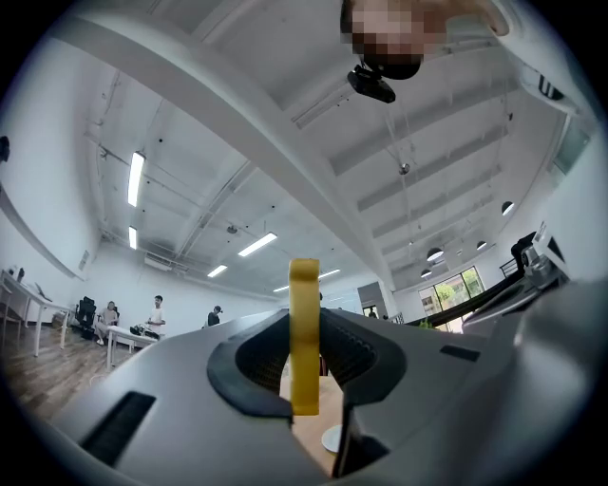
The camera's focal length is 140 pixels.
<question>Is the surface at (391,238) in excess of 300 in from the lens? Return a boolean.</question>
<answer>false</answer>
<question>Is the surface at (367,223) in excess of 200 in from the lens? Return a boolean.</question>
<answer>false</answer>
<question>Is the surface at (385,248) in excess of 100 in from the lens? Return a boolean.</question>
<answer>true</answer>
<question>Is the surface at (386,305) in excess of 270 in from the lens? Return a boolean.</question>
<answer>false</answer>
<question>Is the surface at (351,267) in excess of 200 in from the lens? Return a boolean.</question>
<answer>true</answer>
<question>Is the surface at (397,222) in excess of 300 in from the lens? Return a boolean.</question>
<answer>false</answer>
